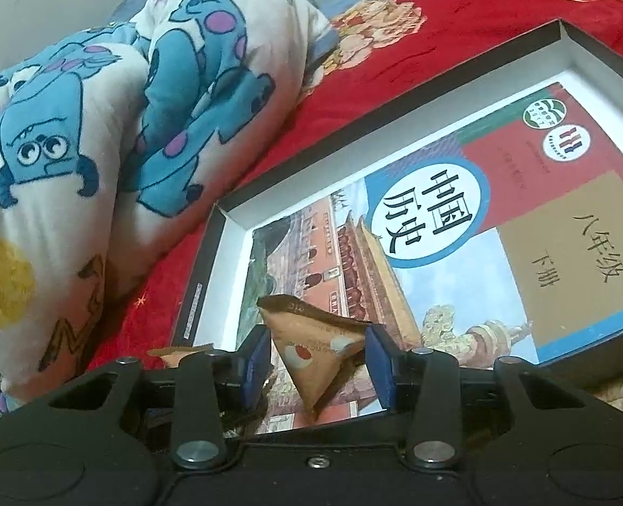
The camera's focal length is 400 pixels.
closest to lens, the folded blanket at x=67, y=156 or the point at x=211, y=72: the folded blanket at x=67, y=156
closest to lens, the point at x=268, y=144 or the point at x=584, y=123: the point at x=584, y=123
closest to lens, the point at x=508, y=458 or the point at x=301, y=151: the point at x=508, y=458
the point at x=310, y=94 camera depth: 49cm
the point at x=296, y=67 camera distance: 47cm
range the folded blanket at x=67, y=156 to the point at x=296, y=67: 29cm
